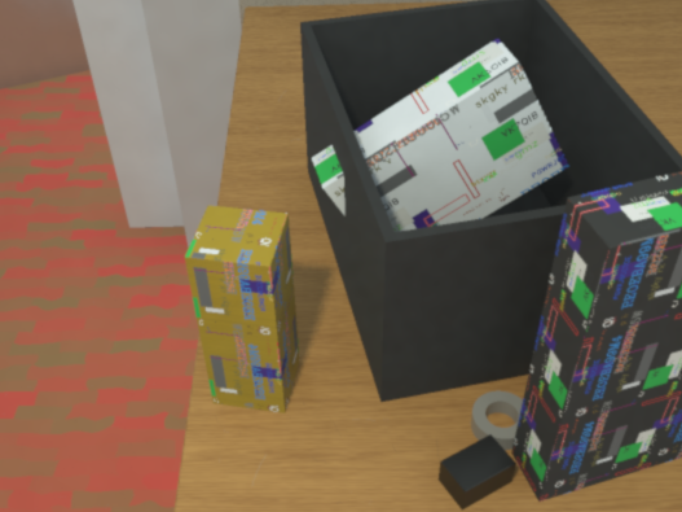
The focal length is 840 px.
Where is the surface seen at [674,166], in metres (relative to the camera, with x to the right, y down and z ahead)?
(0.310, -0.083, 0.786)

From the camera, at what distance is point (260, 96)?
4.221ft

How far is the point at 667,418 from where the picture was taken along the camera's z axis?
742mm

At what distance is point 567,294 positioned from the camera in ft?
2.063

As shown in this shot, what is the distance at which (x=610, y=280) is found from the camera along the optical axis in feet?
1.906

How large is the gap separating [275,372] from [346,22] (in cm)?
43.8

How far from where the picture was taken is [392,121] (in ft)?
2.879

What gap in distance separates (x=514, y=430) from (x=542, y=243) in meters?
0.189

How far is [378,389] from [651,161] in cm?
35.2

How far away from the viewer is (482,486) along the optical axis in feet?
2.486

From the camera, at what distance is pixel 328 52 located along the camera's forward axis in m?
1.019

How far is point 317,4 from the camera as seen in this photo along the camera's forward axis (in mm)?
1503

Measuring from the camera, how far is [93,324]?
7.224 feet

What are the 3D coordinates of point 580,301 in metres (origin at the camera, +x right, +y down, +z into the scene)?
(0.174, 0.033, 0.612)

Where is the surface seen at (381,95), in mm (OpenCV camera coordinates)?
(51, -205, 1077)

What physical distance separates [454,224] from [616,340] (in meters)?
0.169
